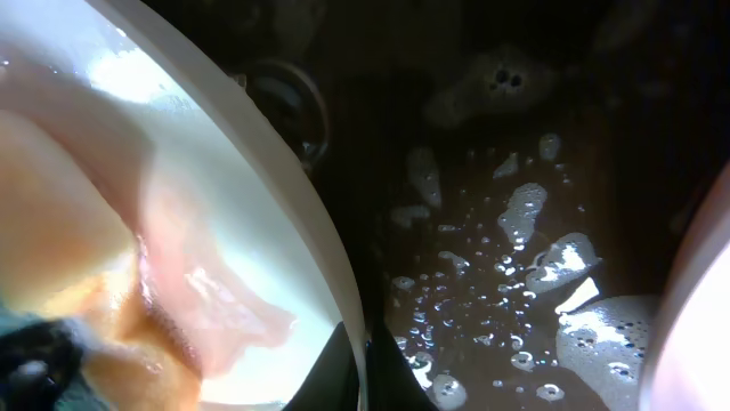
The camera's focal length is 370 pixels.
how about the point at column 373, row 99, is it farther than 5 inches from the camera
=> no
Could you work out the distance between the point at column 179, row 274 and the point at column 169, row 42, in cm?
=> Estimated: 6.7 centimeters.
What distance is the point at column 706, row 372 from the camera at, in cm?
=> I'd estimate 8.7 centimeters.
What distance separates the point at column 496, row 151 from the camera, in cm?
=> 6.7 centimeters or so.
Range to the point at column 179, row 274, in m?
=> About 0.111 meters.
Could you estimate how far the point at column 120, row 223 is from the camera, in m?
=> 0.103 meters or so.
